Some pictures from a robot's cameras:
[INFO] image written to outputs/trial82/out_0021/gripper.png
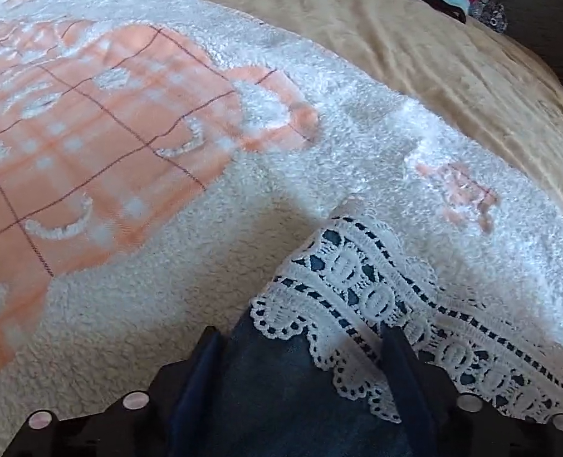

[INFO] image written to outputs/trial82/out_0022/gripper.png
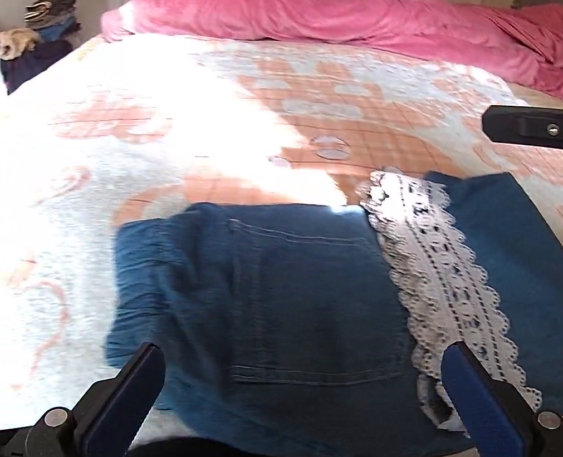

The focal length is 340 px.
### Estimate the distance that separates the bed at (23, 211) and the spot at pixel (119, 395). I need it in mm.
299 millimeters.

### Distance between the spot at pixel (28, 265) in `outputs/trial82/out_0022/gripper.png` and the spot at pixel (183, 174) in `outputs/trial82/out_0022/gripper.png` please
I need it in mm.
167 millimeters.

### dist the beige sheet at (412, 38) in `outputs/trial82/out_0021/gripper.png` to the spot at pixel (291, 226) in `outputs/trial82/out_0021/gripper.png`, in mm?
346 millimeters.

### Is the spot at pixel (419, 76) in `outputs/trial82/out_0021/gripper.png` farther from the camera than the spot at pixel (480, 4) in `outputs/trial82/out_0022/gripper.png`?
No.

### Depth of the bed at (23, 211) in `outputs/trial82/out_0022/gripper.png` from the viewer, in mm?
272 millimeters.

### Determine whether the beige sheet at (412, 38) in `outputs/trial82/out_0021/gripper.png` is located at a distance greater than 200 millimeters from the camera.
Yes.

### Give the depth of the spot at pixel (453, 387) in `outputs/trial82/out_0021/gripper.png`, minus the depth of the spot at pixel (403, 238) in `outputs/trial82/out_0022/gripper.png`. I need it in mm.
-161 millimeters.

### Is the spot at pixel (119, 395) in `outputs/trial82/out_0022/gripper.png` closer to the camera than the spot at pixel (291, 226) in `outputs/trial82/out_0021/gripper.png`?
Yes.

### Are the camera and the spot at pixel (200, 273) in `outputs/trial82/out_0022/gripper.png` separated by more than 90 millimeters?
Yes.

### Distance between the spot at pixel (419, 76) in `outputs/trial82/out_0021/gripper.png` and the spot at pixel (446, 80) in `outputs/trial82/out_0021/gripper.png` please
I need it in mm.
37 millimeters.

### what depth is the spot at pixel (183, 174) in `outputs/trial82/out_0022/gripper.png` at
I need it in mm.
318 millimeters.

